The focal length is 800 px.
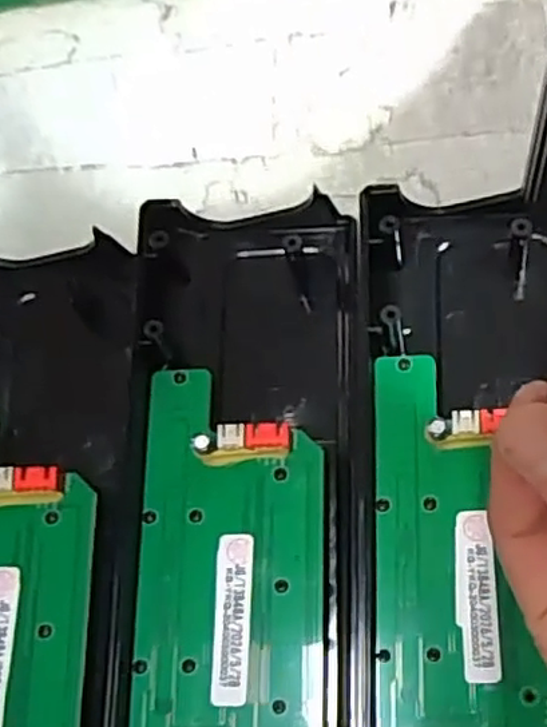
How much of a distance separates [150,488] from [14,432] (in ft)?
0.17

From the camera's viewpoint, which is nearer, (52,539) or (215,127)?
(52,539)

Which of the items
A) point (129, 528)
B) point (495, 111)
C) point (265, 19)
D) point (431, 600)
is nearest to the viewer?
point (431, 600)

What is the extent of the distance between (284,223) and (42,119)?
0.326 ft

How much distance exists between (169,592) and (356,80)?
0.19 m

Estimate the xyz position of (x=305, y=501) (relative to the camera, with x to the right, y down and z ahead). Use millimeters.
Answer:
(10, 42, 236)

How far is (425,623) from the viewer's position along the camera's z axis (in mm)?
213

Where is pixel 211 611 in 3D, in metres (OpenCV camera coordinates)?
(-0.018, 0.072, 0.227)

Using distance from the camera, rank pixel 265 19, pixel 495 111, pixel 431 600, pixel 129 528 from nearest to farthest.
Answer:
pixel 431 600, pixel 129 528, pixel 495 111, pixel 265 19

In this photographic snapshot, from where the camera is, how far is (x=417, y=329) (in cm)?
26.3

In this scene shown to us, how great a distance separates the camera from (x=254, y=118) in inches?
12.12

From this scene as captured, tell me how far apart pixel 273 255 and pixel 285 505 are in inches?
3.50

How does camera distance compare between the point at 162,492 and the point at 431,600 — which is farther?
the point at 162,492

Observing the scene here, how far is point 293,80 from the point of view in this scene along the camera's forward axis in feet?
1.02

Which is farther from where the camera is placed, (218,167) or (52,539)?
(218,167)

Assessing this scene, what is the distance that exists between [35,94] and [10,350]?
3.93 inches

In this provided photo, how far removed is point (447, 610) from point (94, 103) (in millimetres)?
219

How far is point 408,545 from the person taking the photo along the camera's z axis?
0.735 feet

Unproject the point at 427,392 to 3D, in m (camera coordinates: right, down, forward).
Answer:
(0.047, 0.010, 0.243)

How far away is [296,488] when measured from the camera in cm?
23.8

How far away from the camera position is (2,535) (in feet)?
0.81

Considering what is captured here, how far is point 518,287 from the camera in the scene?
260mm

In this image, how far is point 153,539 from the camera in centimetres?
24.0
